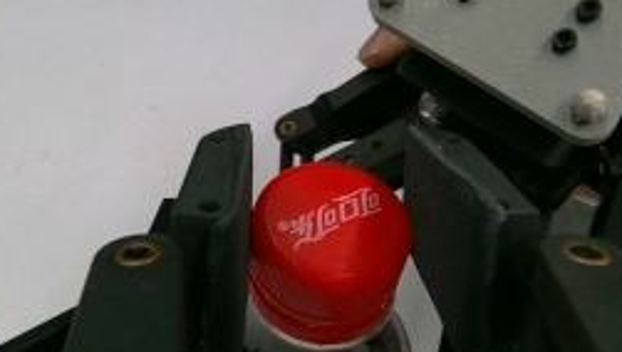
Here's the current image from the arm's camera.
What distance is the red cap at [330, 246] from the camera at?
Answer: 9.6 cm
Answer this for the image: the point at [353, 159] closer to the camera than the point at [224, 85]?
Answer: yes
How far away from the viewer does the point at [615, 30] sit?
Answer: 11.3 cm
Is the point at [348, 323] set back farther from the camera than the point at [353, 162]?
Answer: no
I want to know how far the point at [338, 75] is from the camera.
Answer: 42.8 cm
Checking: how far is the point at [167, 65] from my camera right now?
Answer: 40.3 cm
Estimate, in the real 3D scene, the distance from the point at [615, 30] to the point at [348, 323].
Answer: 8.2 cm
